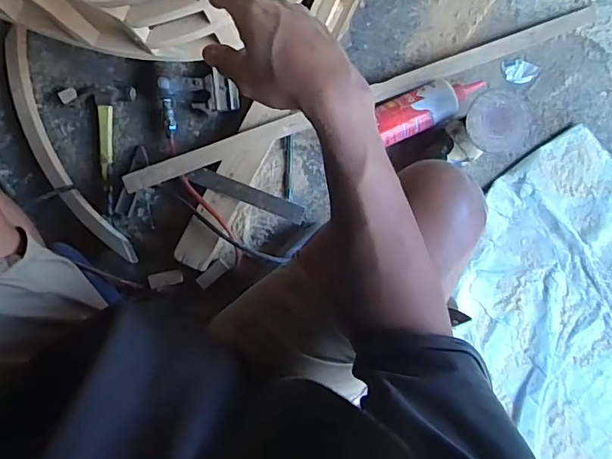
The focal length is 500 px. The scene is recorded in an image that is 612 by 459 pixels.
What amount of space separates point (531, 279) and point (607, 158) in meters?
0.25

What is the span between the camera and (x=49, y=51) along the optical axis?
0.80m

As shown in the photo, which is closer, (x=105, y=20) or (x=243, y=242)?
(x=105, y=20)

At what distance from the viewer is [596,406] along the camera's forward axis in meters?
0.91

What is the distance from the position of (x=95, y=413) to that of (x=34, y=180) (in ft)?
2.01

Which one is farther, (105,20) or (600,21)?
(600,21)

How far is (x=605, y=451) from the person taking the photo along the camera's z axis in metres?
0.92

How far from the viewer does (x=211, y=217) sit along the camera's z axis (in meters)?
0.79

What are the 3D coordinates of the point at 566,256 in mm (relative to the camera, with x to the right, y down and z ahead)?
(463, 48, 880)

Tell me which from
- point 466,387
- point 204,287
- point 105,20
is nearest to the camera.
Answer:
point 466,387

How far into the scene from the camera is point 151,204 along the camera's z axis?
0.83 meters

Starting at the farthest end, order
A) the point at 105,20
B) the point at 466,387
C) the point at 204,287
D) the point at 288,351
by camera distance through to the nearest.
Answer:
the point at 204,287, the point at 105,20, the point at 288,351, the point at 466,387

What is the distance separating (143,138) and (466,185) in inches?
22.05

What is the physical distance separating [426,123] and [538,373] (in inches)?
19.40

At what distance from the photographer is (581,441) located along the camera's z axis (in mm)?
910

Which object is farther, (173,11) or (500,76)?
(500,76)

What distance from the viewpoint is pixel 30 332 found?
516mm

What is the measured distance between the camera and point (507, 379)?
2.932 feet

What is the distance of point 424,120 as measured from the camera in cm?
79.1

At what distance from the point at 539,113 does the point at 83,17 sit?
0.73 meters

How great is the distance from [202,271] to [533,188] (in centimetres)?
58.5

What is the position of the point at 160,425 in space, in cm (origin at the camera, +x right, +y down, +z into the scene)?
(-9.7, 13.1, 33.3)

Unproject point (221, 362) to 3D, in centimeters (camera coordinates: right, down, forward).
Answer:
(-7.5, 11.7, 43.9)
